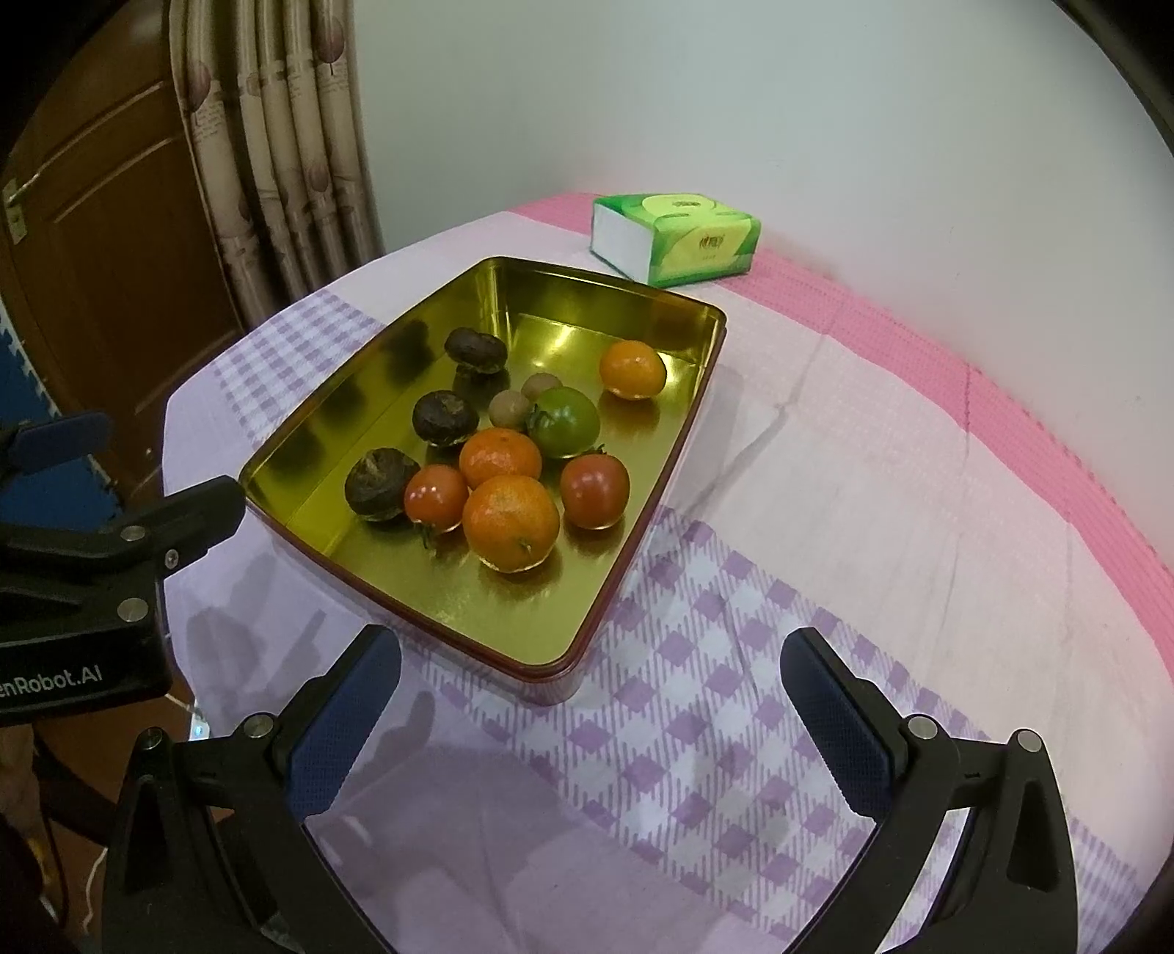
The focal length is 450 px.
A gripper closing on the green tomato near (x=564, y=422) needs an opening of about 3.5 centimeters.
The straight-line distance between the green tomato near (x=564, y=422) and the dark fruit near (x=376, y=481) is 9.5 centimeters.
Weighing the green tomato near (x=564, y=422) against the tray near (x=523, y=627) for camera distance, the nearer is the tray.
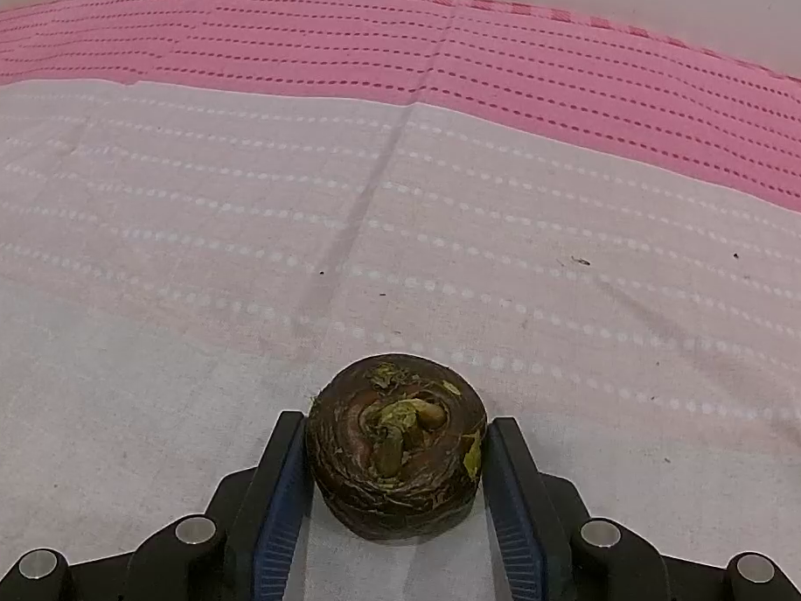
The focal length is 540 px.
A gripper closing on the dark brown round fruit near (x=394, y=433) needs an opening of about 3.7 centimeters.
